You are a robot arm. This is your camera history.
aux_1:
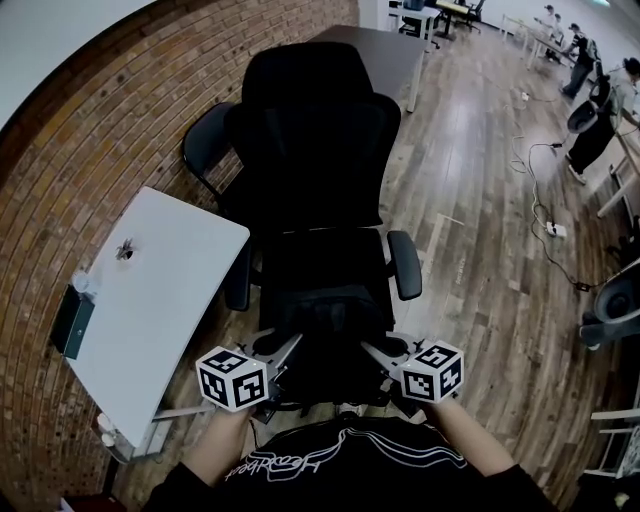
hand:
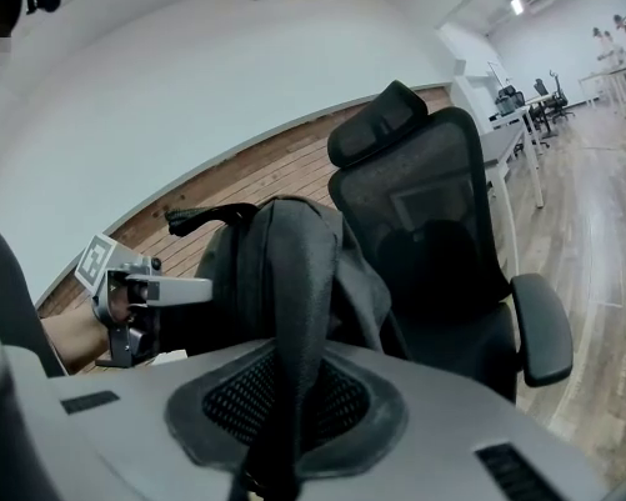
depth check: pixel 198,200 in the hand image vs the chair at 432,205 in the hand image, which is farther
pixel 198,200 in the hand image

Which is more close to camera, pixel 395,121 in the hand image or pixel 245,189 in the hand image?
pixel 395,121 in the hand image

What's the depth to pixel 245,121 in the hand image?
approx. 0.863 meters

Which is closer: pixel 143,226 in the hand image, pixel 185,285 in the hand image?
pixel 185,285 in the hand image

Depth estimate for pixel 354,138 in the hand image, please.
approx. 0.565 meters

